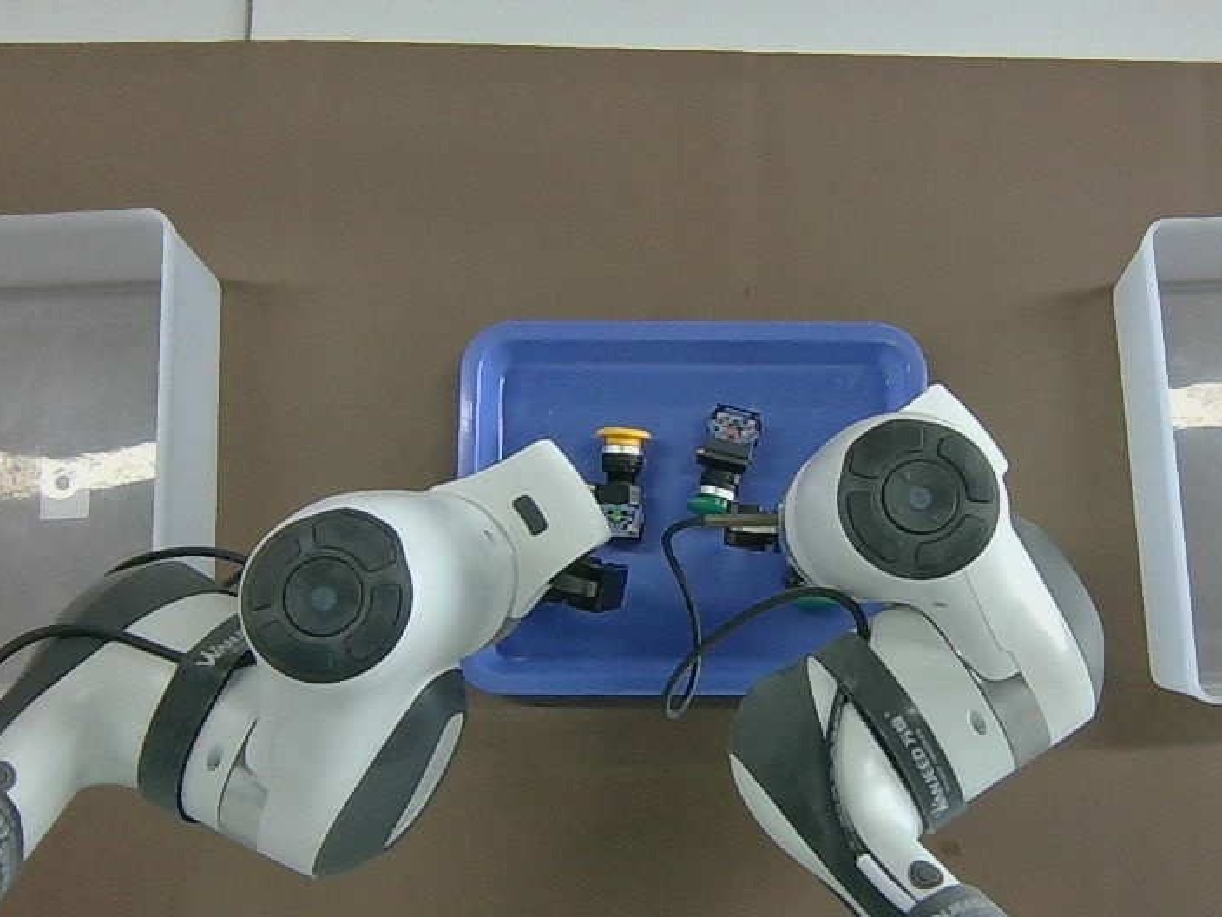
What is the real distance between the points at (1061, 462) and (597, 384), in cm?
35.2
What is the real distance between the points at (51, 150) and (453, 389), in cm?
37.7
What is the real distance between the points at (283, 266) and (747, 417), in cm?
37.0
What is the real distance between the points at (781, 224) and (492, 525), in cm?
41.5
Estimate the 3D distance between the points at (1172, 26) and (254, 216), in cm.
73.0
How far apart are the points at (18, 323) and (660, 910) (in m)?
0.648
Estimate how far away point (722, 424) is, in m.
0.860
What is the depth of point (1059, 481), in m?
0.888
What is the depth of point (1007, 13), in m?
0.940
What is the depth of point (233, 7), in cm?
93.3
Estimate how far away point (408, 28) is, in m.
0.930
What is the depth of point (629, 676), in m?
0.842
